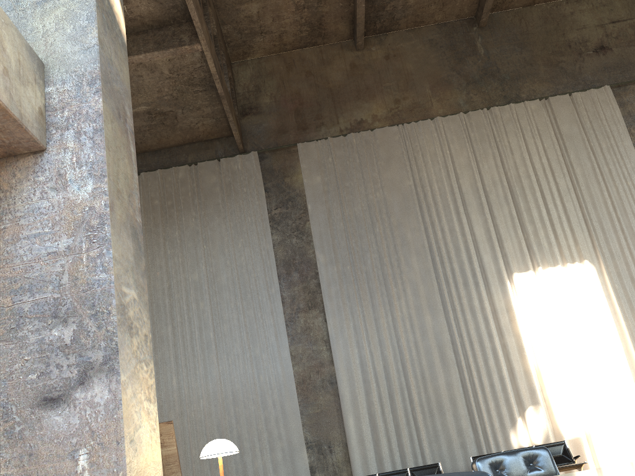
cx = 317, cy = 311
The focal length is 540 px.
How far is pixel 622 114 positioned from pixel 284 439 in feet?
36.2

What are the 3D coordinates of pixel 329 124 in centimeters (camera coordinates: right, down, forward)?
(30, -464, 1352)

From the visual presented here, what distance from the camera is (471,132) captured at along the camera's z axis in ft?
42.7

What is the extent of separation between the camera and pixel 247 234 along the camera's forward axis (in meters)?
12.6

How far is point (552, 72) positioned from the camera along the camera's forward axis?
13.5 metres

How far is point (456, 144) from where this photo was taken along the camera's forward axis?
1294cm

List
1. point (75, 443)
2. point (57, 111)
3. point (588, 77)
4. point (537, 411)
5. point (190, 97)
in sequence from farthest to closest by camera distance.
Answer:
point (588, 77)
point (190, 97)
point (537, 411)
point (57, 111)
point (75, 443)

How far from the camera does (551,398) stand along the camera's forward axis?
36.4 feet

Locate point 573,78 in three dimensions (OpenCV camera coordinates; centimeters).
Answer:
(633, -576, 1345)

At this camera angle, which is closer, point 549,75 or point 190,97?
point 190,97

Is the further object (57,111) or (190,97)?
(190,97)

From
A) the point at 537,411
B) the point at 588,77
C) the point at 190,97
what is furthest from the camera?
the point at 588,77

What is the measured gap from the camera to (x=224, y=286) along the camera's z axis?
1231 centimetres

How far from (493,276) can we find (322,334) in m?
3.99

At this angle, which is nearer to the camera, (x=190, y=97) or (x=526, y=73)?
(x=190, y=97)

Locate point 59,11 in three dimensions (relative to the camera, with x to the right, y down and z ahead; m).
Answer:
(-1.89, -2.19, 3.98)

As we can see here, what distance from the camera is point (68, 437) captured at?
3.10 metres

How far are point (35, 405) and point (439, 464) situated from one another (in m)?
8.42

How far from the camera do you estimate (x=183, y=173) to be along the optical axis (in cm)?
1321

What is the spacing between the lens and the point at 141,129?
12.8 metres

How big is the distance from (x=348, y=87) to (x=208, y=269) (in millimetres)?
5886

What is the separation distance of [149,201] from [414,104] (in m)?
6.91

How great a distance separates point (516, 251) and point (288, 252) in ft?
16.8
